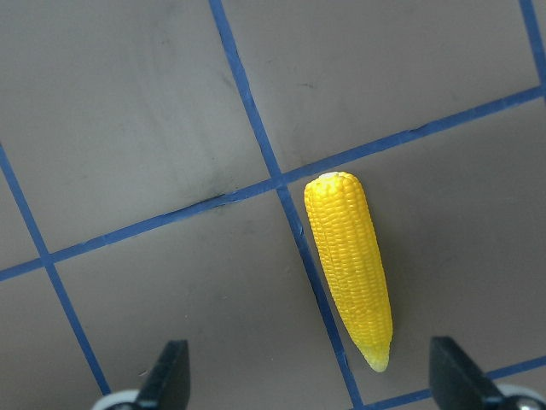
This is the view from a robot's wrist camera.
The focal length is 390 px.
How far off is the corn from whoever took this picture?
Around 0.314 m
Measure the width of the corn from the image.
Around 0.047 m
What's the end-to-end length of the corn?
Around 0.186 m
